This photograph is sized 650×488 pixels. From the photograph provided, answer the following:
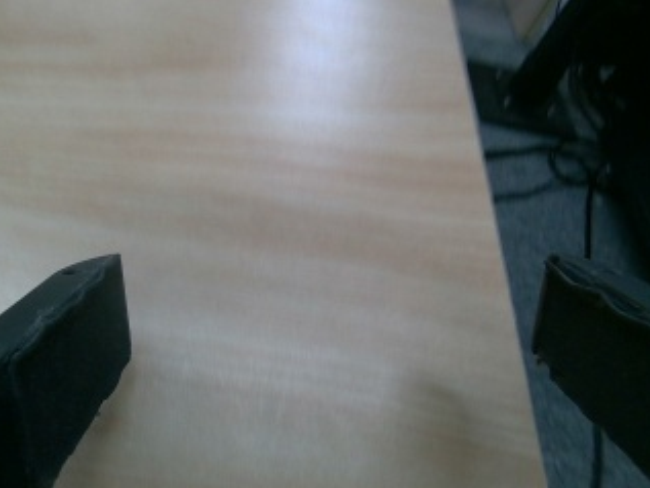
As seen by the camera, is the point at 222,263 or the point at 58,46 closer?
the point at 222,263

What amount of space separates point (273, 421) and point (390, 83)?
0.459 ft

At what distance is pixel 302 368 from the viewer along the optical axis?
0.110m

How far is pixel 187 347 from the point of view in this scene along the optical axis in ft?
0.348

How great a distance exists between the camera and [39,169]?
0.123 m

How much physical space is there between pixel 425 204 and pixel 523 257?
3.581ft

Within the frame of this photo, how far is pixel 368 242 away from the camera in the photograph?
136mm

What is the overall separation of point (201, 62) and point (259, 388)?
123 millimetres

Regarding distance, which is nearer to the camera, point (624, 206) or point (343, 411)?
point (343, 411)

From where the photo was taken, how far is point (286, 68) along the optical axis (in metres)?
0.174

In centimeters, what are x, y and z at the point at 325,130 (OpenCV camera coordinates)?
(0.0, -4.1, 15.9)

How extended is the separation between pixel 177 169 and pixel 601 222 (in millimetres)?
1394

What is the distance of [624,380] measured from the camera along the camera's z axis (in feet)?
0.235

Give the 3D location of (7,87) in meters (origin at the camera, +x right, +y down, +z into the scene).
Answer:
(-0.104, -0.052, 0.138)

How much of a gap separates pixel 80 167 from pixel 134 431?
0.258ft

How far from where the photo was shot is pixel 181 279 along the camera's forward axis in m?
0.115

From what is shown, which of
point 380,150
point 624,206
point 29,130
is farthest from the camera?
point 624,206

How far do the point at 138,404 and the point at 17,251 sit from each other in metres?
0.052

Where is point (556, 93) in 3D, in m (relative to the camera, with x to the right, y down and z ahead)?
(0.801, -0.523, 1.601)

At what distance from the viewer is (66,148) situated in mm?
130

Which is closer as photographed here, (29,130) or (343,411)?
(343,411)

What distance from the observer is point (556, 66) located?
162.5cm

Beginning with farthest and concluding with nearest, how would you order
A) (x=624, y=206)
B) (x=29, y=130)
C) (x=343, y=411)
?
(x=624, y=206), (x=29, y=130), (x=343, y=411)
